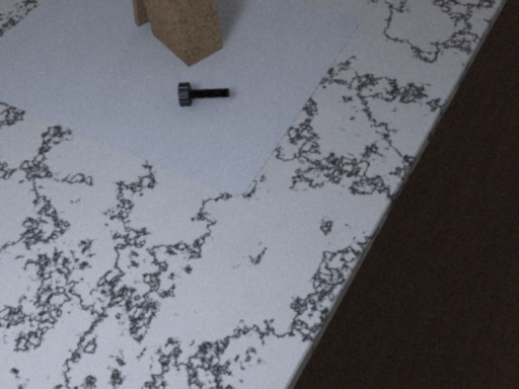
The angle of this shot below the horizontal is 53°.
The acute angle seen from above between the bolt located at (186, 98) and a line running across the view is 1°.
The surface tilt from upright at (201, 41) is 0°.
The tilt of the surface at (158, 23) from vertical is 0°.
